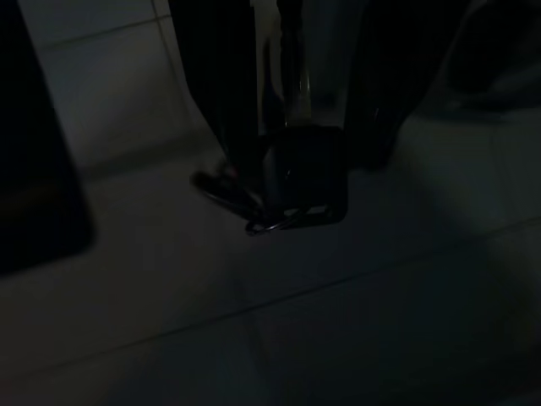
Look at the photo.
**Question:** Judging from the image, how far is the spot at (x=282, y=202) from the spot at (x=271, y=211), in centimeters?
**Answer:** 0.6 cm

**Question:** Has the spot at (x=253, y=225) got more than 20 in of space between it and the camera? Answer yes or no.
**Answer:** no

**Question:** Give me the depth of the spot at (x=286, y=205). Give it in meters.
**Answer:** 0.114 m

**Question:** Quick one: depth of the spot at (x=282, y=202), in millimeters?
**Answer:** 113 mm

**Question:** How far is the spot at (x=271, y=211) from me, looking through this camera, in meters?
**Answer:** 0.116 m

